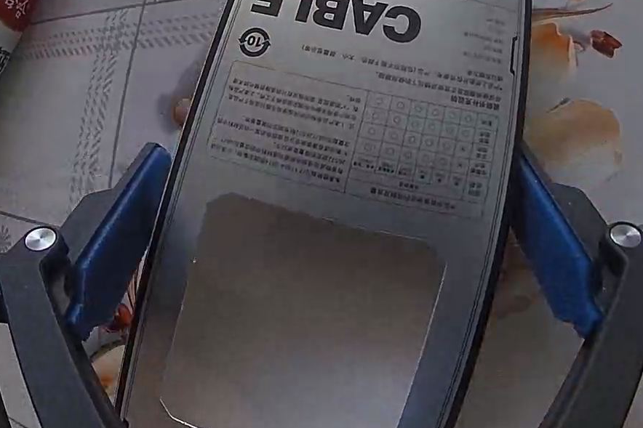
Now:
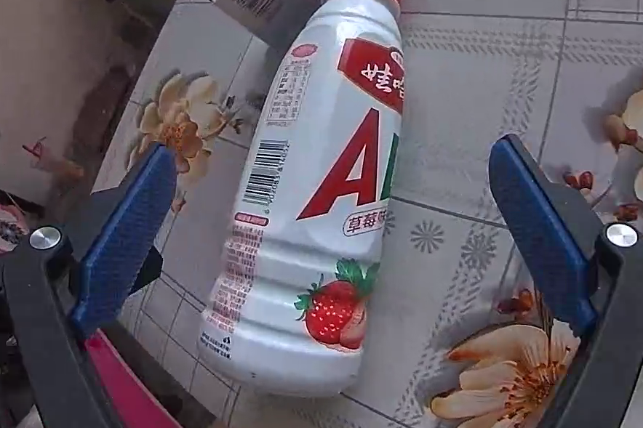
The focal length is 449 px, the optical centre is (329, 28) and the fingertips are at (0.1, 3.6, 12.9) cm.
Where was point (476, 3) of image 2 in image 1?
[66, 5]
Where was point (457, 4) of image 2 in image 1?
[50, 11]
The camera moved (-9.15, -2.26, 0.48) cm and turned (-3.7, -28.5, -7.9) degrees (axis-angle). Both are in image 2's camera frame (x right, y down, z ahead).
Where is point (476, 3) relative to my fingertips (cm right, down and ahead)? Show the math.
Same point in image 1: (66, 5)
Lens distortion: too large to triangulate
Depth ≈ 22.2 cm
Right of the camera ≈ 7.5 cm
Down from the camera ≈ -1.3 cm
From the fingertips = (right, down, depth) - fingertips = (7.5, -1.3, 22.2) - (0.1, 3.6, 12.9) = (7.4, -4.9, 9.3) cm
Between the fingers? no
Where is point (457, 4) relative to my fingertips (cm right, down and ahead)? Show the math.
Same point in image 1: (50, 11)
Lens distortion: too large to triangulate
Depth ≈ 22.8 cm
Right of the camera ≈ 6.7 cm
Down from the camera ≈ -1.3 cm
From the fingertips = (right, down, depth) - fingertips = (6.7, -1.3, 22.8) - (0.1, 3.6, 12.9) = (6.6, -4.9, 9.9) cm
Between the fingers? no
